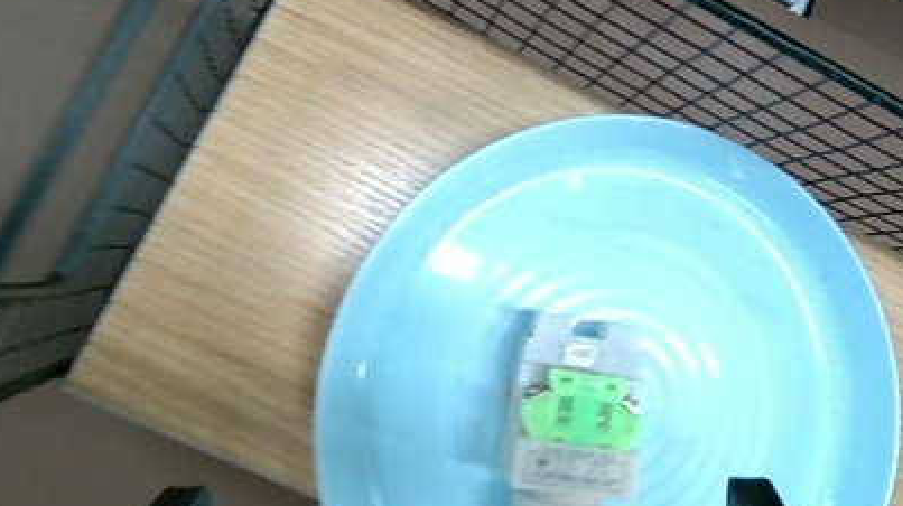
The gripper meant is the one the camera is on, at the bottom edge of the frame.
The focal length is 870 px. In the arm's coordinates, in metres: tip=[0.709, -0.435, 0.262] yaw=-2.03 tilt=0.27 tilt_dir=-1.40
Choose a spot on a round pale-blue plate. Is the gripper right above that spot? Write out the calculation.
Round pale-blue plate: pixel (431, 321)
Spot straight below the gripper: (423, 398)
Gap right in the picture ≈ 0.003 m
Gap up in the picture ≈ 0.024 m
Picture right, in the arm's axes = (cos(yaw), sin(yaw)) = (cos(-2.03), sin(-2.03)) = (-0.443, -0.896)
Picture up, in the arm's axes = (-sin(yaw), cos(yaw)) = (0.896, -0.443)
Move = gap right × picture right + gap up × picture up = 0.003 × (-0.443, -0.896) + 0.024 × (0.896, -0.443) = (0.020, -0.013) m
Goal = tip + move = (0.709, -0.435) + (0.020, -0.013) = (0.729, -0.448) m
Distance to move = √(0.020² + (-0.013)²) = 0.024 m
Lined up (within 0.02 m)? 0.024 ≥ 0.02, so no
